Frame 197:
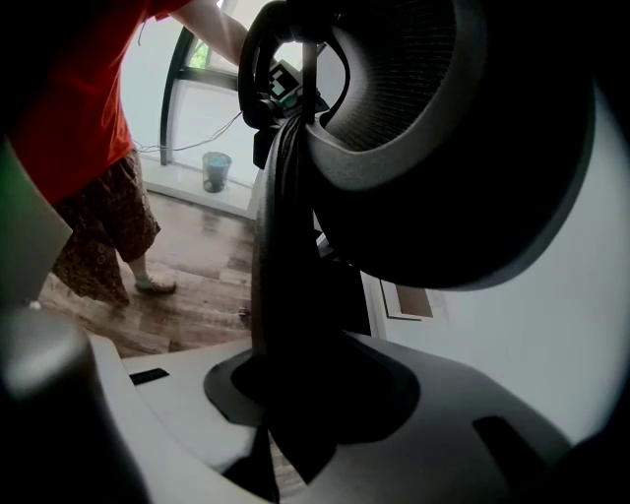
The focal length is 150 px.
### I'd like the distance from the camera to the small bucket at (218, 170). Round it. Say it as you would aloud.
ninety-five centimetres

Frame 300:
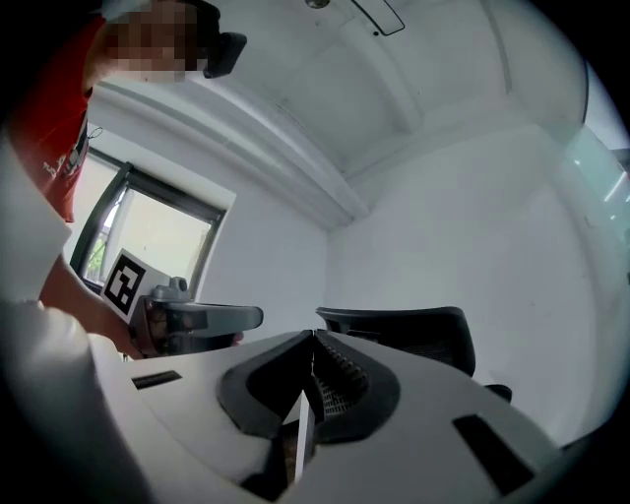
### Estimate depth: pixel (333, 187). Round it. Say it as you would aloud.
one hundred twenty-seven centimetres

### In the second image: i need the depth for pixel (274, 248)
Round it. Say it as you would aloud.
one hundred eighteen centimetres

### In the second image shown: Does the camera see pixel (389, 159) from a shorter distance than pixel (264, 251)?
nope

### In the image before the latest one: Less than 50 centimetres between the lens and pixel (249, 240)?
nope

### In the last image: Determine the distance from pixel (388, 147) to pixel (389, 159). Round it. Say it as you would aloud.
thirty centimetres

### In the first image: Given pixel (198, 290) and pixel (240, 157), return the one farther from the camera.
pixel (240, 157)

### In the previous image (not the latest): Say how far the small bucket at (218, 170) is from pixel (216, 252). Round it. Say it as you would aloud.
sixty-four centimetres

